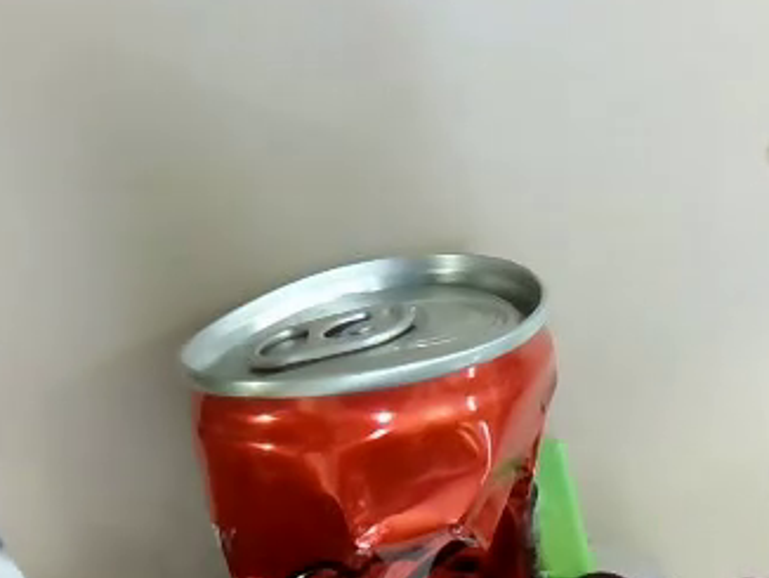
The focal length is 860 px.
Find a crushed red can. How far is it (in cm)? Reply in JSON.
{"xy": [376, 397], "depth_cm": 10.6}
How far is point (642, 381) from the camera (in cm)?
15.6
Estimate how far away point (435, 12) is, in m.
0.133
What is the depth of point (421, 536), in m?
0.106
